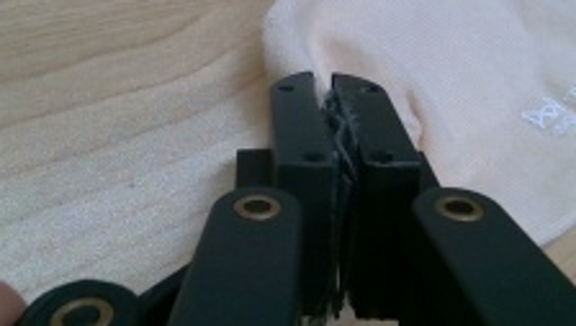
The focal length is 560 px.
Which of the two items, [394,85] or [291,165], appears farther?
[394,85]

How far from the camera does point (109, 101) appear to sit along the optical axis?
0.352ft

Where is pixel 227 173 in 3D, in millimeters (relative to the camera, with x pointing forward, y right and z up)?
(110, -12, -2)

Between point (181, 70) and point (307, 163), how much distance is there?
4.9 cm

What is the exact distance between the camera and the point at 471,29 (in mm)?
143

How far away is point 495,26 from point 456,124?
42 millimetres

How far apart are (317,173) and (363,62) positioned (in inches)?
1.84

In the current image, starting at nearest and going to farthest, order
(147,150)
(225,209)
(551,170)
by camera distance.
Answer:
(225,209), (147,150), (551,170)

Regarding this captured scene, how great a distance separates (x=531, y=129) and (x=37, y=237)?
0.11 meters

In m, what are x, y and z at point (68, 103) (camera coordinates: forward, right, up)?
(0.104, -0.042, 0.011)

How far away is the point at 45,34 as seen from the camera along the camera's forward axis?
0.11 m

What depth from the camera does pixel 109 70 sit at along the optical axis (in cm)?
10.9

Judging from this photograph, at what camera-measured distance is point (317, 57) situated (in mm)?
112

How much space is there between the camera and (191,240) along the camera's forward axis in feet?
0.34

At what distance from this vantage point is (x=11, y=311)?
60 mm

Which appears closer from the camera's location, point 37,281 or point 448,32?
point 37,281

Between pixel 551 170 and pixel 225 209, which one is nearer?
pixel 225 209

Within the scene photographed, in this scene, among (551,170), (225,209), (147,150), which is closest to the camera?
(225,209)

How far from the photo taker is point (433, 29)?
13.6 cm

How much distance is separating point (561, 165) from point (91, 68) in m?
0.11

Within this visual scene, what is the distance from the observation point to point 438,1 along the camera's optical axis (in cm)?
14.3

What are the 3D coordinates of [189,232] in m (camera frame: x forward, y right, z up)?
(0.103, -0.018, -0.013)
